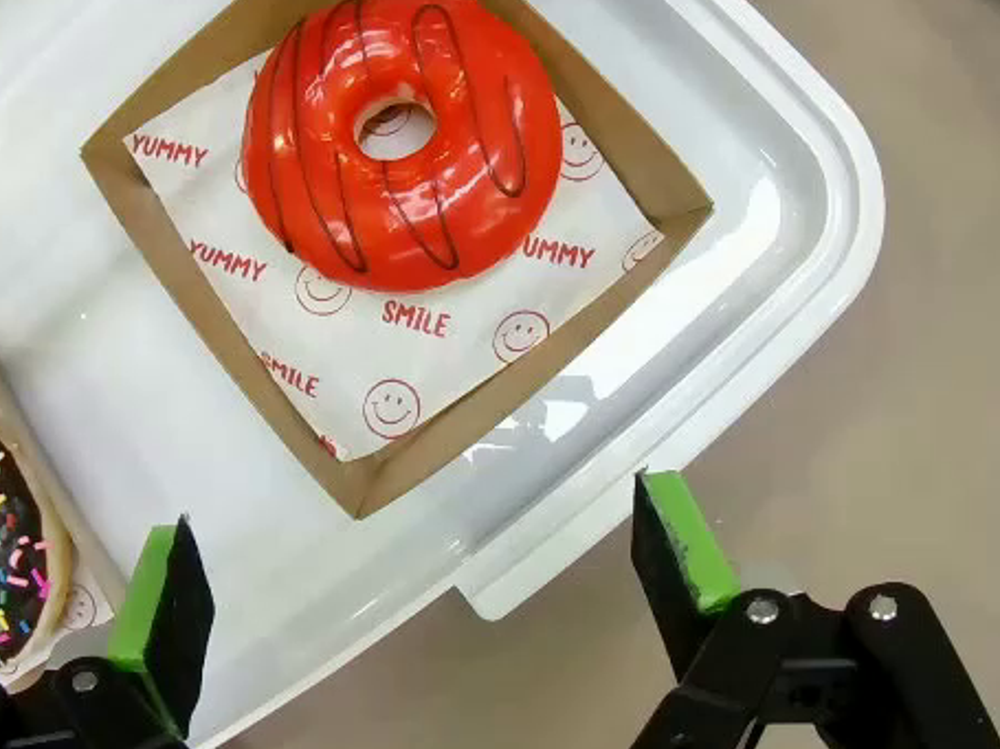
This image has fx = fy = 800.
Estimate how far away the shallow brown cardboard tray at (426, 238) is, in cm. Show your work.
Actual span ~ 14.9 cm
Edge pixels: (226, 10), (549, 378)
Span in the image = sqrt((549 - 226)**2 + (378 - 10)**2) = 490 px
Depth = focal length * actual span / span in the image = 800 * 14.9 / 490 = 24.3 cm
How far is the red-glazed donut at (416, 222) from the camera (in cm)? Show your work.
Actual span ~ 9.0 cm
Edge pixels: (245, 141), (561, 141)
Span in the image = 561 - 245 = 316 px
Depth = focal length * actual span / span in the image = 800 * 9.0 / 316 = 22.8 cm
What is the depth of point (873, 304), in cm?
22.5
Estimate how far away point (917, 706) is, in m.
0.067
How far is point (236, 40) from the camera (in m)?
0.244
